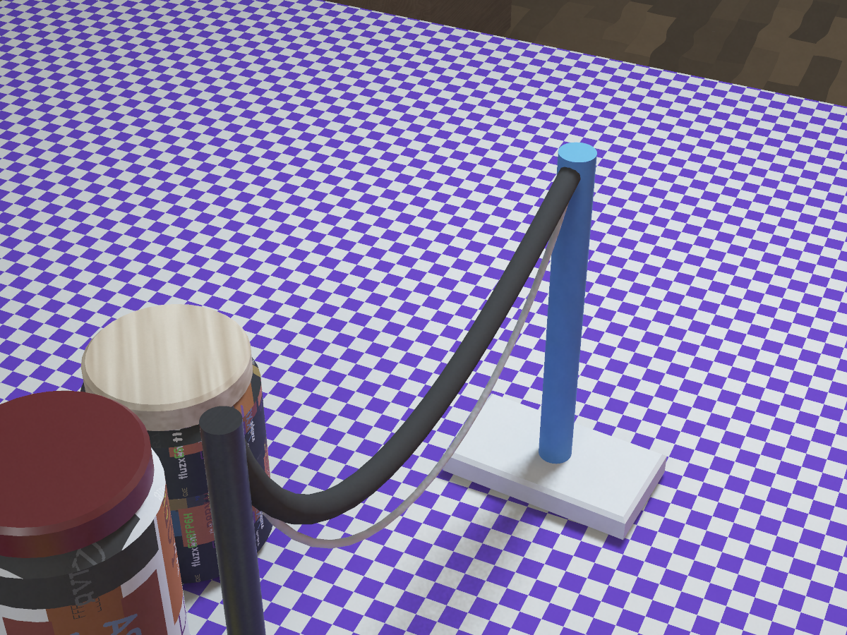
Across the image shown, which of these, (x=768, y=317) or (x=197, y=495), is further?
(x=768, y=317)

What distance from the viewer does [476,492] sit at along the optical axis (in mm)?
707

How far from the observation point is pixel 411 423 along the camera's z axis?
1.735ft

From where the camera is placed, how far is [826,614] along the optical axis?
644 millimetres

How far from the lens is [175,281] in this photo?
2.785 feet

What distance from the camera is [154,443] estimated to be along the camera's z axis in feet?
1.968

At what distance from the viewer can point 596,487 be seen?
68.8 centimetres

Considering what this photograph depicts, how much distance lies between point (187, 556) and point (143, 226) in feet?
1.027

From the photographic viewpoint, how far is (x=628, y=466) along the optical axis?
70.0 centimetres

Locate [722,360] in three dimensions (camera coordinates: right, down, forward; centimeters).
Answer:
(16.7, 2.4, 78.9)

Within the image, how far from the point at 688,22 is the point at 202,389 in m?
2.276

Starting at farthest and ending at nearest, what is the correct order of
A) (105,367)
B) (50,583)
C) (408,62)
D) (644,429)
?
(408,62) → (644,429) → (105,367) → (50,583)

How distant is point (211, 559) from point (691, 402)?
27.5cm

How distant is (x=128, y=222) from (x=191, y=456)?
33.0 centimetres

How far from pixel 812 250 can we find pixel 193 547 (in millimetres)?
443

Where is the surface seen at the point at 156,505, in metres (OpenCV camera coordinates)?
(-0.098, 0.069, 0.519)

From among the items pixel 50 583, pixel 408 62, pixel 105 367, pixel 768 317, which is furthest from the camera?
pixel 408 62

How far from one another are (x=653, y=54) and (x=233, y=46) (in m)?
1.640

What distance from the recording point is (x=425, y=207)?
35.93 inches

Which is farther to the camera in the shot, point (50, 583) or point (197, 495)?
point (197, 495)

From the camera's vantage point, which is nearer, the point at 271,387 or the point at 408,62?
the point at 271,387

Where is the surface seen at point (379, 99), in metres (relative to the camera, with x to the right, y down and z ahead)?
(-0.032, -0.159, 1.026)

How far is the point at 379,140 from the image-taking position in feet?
3.217
